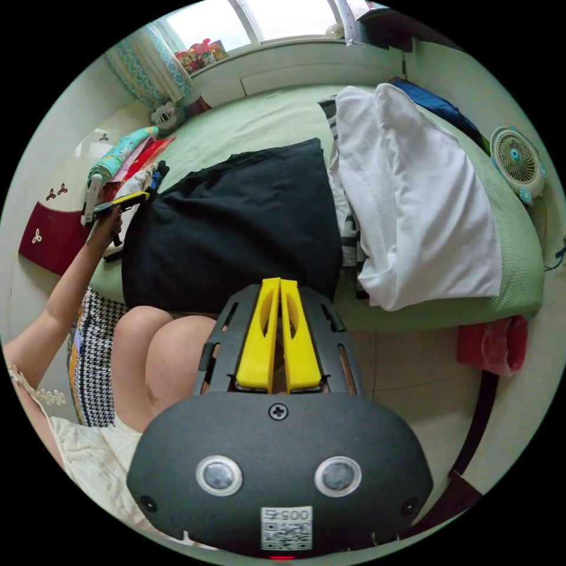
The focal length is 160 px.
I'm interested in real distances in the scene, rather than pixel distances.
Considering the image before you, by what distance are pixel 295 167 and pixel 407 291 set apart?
12.63 inches

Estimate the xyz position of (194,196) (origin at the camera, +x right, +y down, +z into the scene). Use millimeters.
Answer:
(-259, -257, 390)

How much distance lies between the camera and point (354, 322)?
0.822 ft

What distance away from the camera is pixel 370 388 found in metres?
0.613

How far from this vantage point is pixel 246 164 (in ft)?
1.193

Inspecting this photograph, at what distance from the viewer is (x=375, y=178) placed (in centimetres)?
17.2

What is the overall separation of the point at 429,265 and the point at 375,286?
77mm

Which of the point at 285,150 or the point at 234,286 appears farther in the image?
the point at 285,150

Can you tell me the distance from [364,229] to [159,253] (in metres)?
0.460

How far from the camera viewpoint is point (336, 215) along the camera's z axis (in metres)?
0.246

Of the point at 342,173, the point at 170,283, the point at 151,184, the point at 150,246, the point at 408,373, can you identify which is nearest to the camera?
the point at 342,173

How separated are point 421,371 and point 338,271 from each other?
80.9 centimetres

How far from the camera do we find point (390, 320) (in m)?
0.238

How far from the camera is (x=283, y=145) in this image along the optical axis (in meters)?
0.356

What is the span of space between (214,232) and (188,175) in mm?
316

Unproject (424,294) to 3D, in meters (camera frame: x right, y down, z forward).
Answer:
(0.190, 0.010, 0.177)

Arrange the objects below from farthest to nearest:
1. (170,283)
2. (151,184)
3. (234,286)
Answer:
(151,184), (170,283), (234,286)

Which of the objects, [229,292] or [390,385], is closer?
[229,292]

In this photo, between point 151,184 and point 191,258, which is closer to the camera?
point 191,258

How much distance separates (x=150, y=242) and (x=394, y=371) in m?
1.077

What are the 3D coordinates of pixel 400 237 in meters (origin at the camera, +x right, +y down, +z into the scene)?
(0.131, -0.056, 0.157)

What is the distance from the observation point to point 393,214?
0.163m

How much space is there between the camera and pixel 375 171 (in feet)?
0.560
